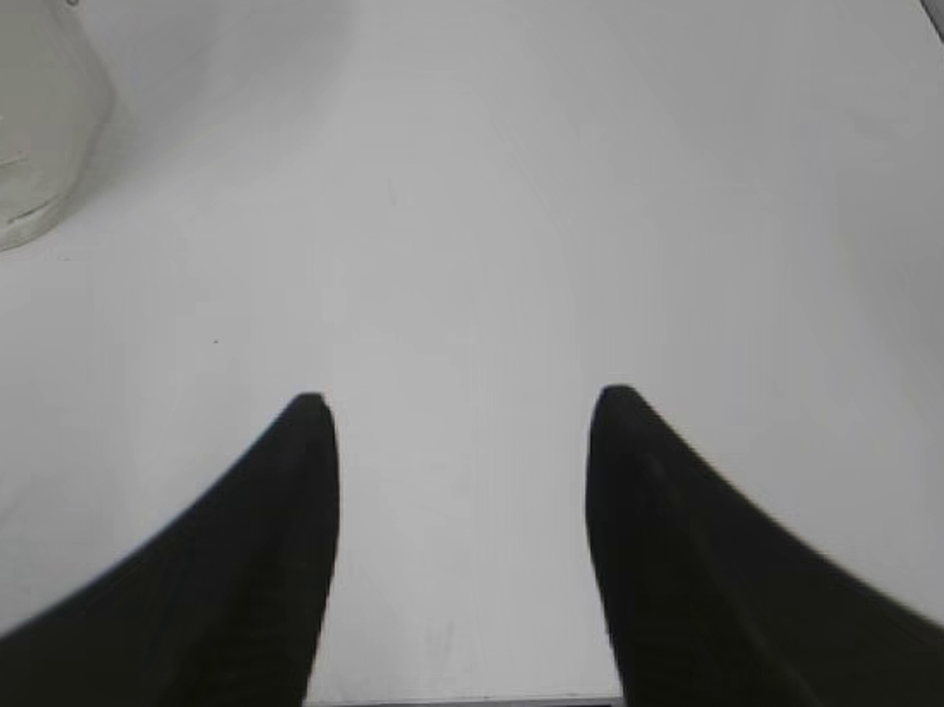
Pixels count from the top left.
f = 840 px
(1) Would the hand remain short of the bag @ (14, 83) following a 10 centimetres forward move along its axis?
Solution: yes
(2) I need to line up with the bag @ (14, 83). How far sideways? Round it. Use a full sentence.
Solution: Laterally, the bag @ (14, 83) lies away from the gripper tips by 18 centimetres to the left.
